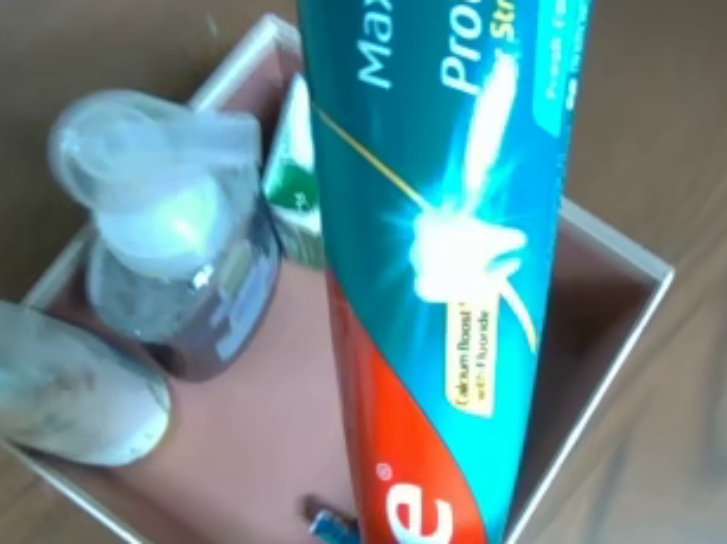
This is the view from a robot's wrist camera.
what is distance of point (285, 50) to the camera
about 32.3 cm
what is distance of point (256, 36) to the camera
about 31.7 cm
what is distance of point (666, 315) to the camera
about 37.8 cm
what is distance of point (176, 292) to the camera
about 27.4 cm
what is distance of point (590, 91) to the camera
about 41.6 cm
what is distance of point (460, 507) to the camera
about 6.5 cm
